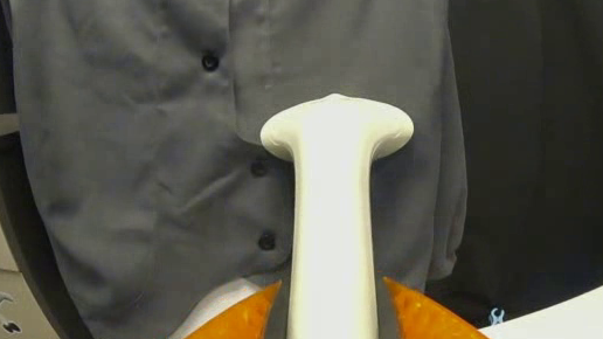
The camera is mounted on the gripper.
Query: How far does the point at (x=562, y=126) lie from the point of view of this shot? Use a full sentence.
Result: The point at (x=562, y=126) is at a depth of 41.2 in.
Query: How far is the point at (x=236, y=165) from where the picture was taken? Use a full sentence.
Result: Seen from the camera, the point at (x=236, y=165) lies at a depth of 13.0 in.
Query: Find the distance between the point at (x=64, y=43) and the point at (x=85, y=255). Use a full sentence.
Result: The segment joining the point at (x=64, y=43) and the point at (x=85, y=255) has a length of 9.0 in.
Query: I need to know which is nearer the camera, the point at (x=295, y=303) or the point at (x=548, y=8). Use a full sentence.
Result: The nearer to the camera, of the point at (x=295, y=303) and the point at (x=548, y=8), is the point at (x=295, y=303).
